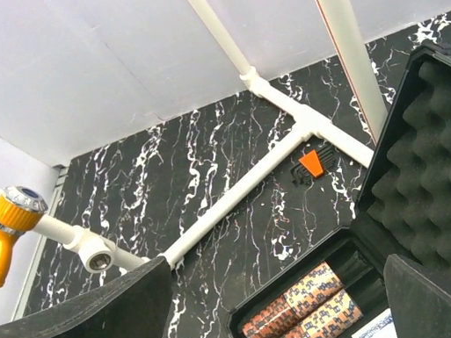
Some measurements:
Would lining up on the rolls near (x=301, y=316) mean heading right?
Answer:
yes
